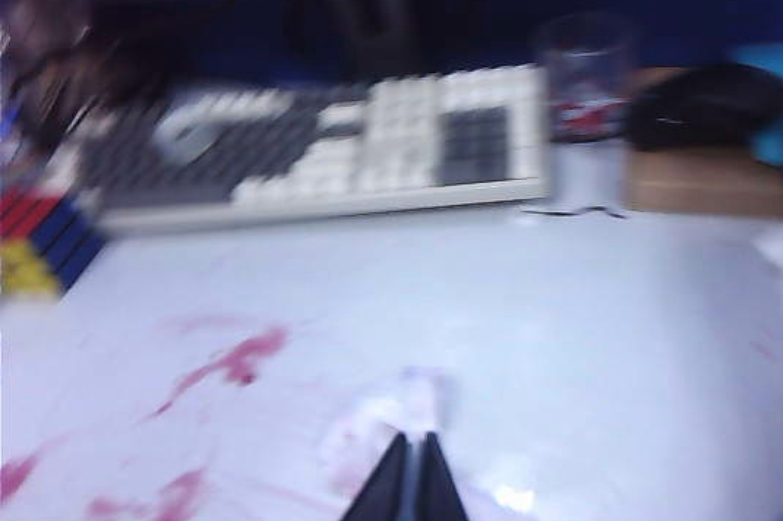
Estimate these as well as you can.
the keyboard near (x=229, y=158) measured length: 41.2 centimetres.
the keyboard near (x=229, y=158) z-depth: 55.9 centimetres.
